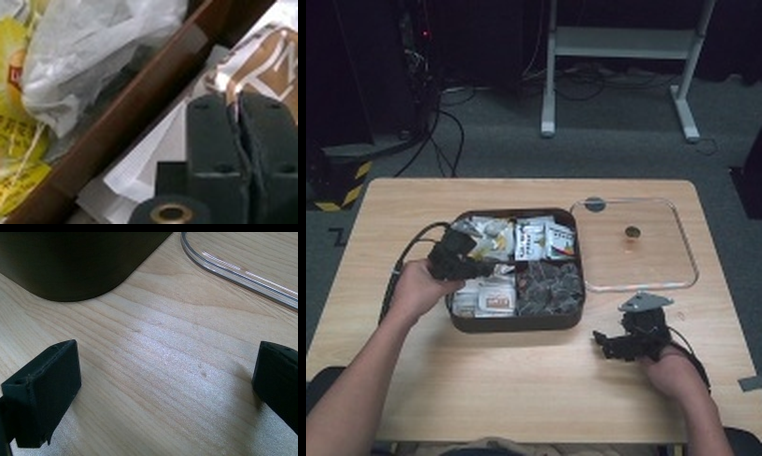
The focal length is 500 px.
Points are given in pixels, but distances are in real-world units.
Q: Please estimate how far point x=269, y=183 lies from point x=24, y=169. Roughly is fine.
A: About 7 centimeters, straight-line.
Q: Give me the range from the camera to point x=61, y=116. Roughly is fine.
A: The depth is 13 centimeters.
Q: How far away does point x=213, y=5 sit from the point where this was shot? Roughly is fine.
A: 13 centimeters or so.
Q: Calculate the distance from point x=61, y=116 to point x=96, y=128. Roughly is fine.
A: Estimated: 1 centimeter.
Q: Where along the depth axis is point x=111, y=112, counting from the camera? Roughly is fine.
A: 12 centimeters.
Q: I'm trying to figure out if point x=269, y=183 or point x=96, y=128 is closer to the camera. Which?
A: Point x=269, y=183 is in front.
